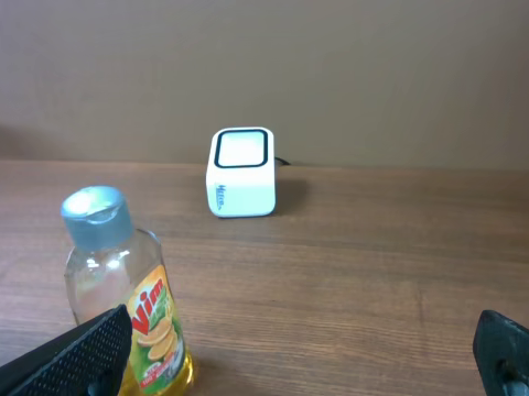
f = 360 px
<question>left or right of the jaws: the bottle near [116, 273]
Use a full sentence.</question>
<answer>With the gripper as reference, the bottle near [116, 273] sits to the left.</answer>
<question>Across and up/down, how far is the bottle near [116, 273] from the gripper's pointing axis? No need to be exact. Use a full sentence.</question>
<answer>Aligning the claw with the bottle near [116, 273] in the tool frame takes 0.10 metres to the left and 0.05 metres down.</answer>
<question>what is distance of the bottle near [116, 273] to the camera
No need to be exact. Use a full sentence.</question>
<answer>The bottle near [116, 273] appears at a camera distance of 0.20 metres.</answer>
